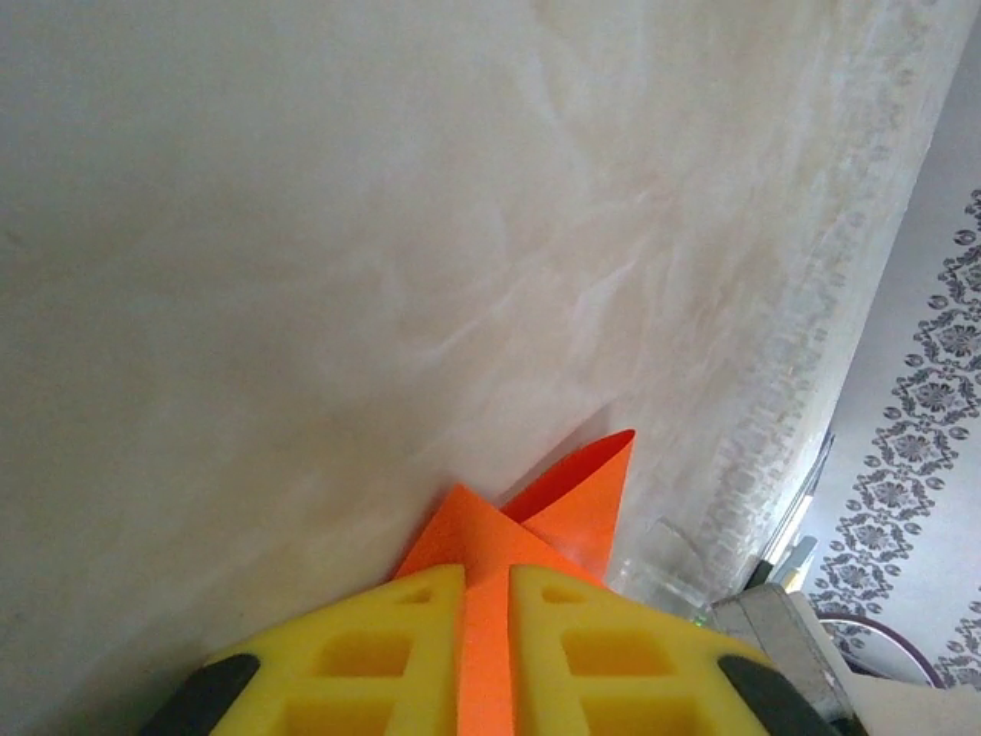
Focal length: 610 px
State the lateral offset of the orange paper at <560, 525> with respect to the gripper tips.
Right 1.4 centimetres
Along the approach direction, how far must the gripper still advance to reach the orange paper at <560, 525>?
About 2.0 centimetres
